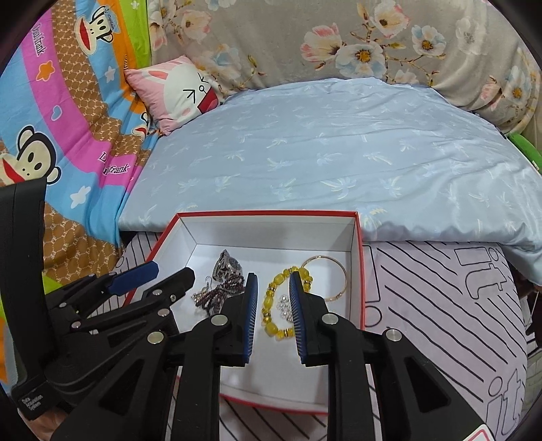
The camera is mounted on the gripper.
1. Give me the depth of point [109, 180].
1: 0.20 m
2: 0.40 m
2
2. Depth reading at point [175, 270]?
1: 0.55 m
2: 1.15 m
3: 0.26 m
3
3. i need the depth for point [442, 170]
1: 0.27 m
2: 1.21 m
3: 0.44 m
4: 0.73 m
1
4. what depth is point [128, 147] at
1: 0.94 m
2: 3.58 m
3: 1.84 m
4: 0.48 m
4
